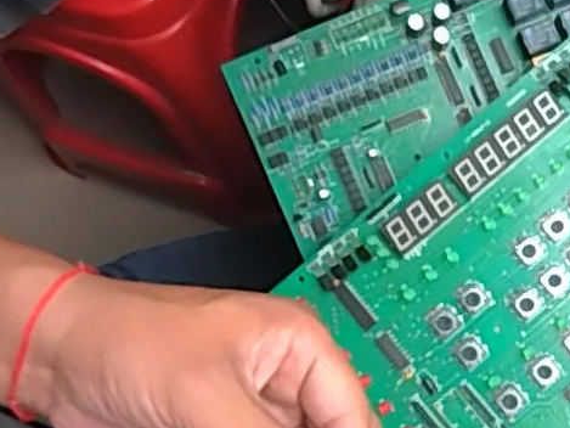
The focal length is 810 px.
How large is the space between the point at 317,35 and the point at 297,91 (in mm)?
33

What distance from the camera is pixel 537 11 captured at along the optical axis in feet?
1.36

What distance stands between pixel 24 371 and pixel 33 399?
0.01 metres

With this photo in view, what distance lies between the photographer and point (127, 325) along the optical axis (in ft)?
0.99

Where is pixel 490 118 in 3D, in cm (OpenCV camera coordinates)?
(10.2, -4.8, 39.1)

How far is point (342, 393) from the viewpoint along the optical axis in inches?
12.02

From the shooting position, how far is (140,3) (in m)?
0.77

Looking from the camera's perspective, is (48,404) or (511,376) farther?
(511,376)

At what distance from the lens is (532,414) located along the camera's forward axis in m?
0.37

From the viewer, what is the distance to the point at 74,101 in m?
1.19

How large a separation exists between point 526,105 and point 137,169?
761 mm

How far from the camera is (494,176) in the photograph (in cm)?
38.4

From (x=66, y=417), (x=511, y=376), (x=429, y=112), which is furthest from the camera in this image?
(x=429, y=112)

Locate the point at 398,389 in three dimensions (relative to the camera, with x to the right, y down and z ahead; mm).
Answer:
(55, 85, 390)

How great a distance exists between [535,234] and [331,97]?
0.441ft

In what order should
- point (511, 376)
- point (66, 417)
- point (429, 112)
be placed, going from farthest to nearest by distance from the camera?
point (429, 112) → point (511, 376) → point (66, 417)

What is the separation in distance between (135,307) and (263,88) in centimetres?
18.0

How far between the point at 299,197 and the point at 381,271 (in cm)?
6.9

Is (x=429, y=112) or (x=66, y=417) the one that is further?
(x=429, y=112)

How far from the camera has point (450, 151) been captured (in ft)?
1.30

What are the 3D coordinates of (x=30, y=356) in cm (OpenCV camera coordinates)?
(-8.9, 5.2, 31.6)

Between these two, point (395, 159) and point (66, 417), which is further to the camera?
point (395, 159)

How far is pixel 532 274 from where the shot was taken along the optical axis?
0.38m
